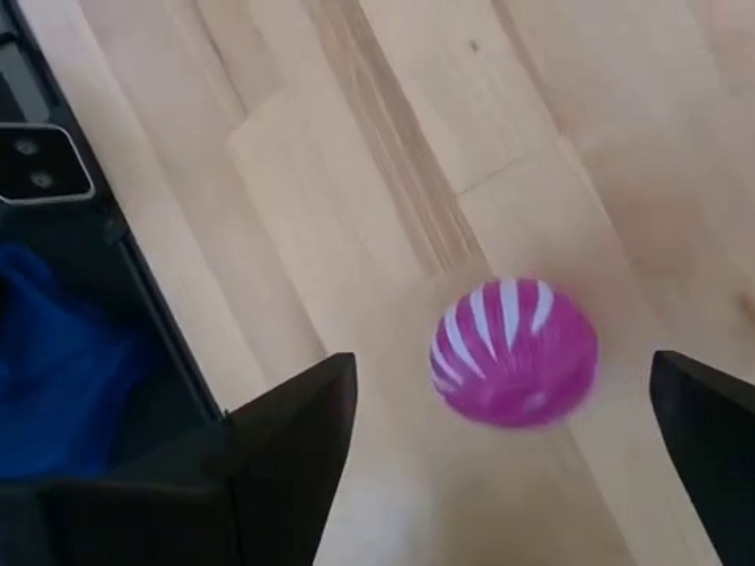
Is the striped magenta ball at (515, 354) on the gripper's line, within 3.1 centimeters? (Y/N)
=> Y.
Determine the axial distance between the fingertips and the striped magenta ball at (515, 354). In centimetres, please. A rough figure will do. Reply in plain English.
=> The striped magenta ball at (515, 354): 3 centimeters.
